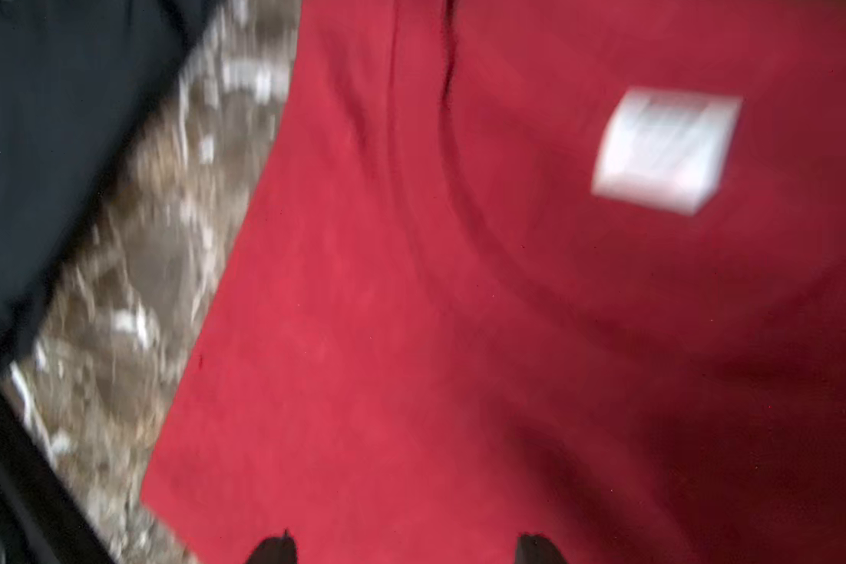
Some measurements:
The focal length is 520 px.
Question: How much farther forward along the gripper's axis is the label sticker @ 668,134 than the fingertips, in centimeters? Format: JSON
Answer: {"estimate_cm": 6.6}

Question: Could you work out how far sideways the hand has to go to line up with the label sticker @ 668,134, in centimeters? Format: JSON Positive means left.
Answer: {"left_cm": -6.6}

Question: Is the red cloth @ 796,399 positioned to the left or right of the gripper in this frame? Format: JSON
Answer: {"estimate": "right"}

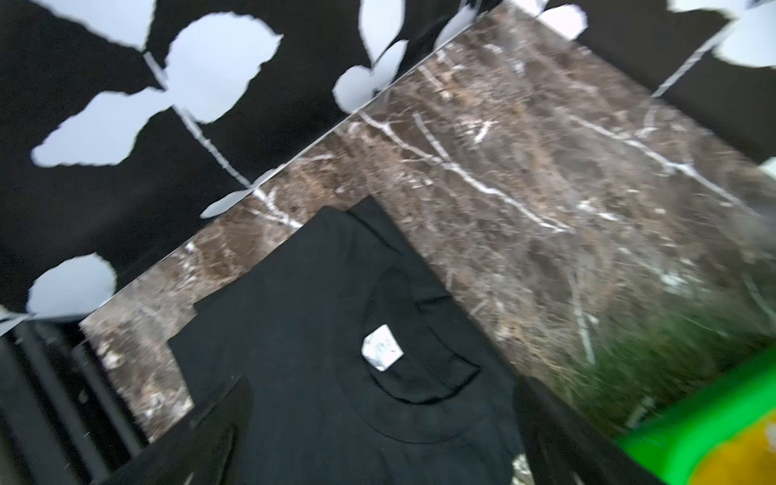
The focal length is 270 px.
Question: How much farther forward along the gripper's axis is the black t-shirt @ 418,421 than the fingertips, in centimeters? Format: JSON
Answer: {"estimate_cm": 7.4}

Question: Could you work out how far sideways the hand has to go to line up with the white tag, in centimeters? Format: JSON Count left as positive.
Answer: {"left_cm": 0.1}

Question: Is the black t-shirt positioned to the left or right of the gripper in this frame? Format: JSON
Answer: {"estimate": "right"}

